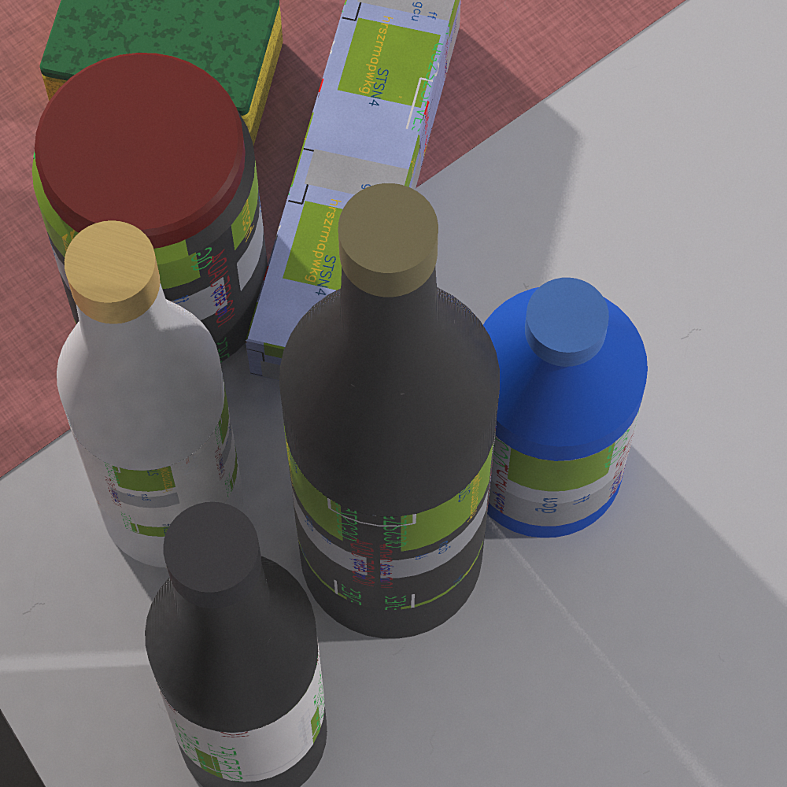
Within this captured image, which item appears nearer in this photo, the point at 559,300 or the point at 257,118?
the point at 559,300

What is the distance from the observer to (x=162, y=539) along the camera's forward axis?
37.35 inches

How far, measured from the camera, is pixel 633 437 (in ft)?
3.294

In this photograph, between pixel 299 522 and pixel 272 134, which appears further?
pixel 272 134

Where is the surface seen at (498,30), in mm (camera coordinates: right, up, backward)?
(48, 166, -1080)

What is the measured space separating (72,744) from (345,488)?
0.687 feet

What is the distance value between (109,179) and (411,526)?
0.593 feet

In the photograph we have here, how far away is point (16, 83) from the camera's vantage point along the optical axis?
1070mm

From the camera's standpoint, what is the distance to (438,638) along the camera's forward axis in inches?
38.20

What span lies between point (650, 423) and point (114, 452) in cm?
25.6

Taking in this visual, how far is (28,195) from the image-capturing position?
1048 mm

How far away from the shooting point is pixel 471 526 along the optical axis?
88.6cm

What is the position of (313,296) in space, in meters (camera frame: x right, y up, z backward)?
(-0.033, 0.041, -0.988)

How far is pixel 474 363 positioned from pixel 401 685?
0.216 meters

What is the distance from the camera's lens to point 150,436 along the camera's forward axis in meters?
0.851

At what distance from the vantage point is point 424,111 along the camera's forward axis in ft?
3.351

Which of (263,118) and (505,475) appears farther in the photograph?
(263,118)
